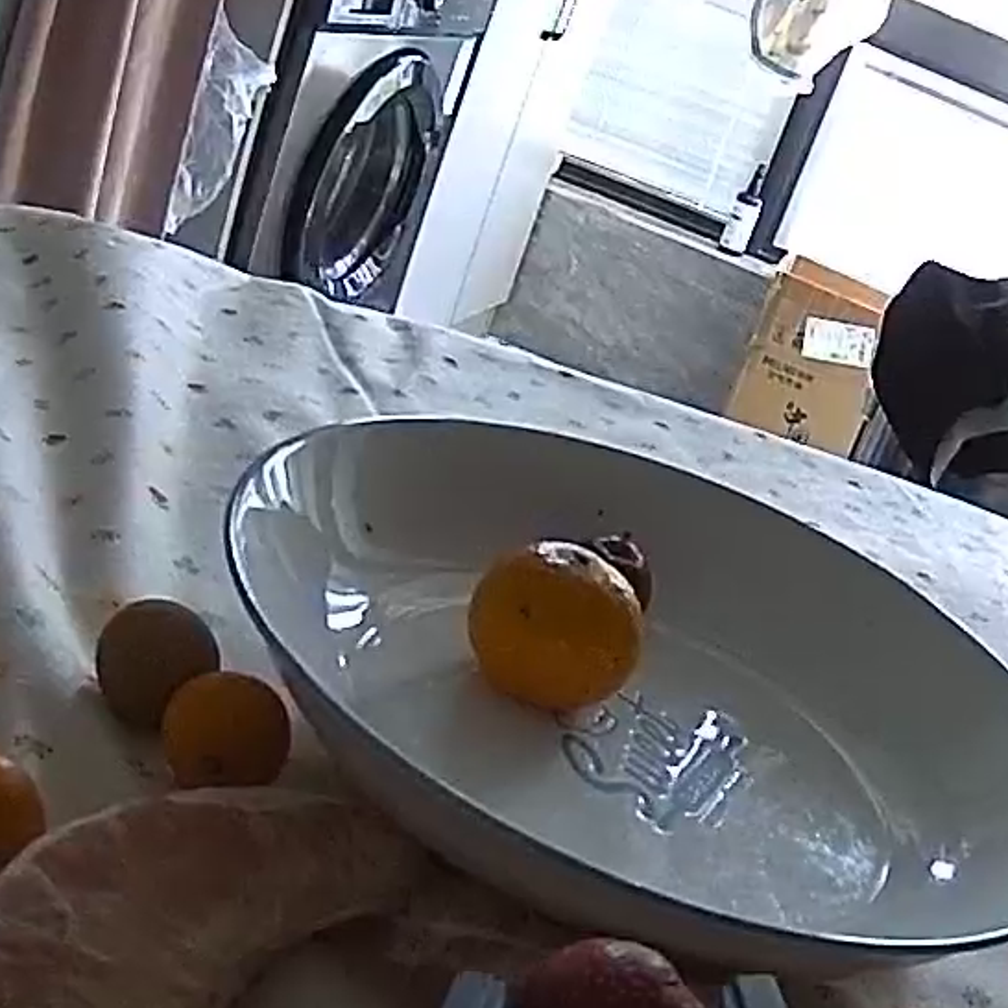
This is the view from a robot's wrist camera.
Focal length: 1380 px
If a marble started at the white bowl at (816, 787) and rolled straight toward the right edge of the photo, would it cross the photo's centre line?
No
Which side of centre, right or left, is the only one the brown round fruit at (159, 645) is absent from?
Right
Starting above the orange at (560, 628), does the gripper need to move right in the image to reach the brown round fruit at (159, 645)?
No
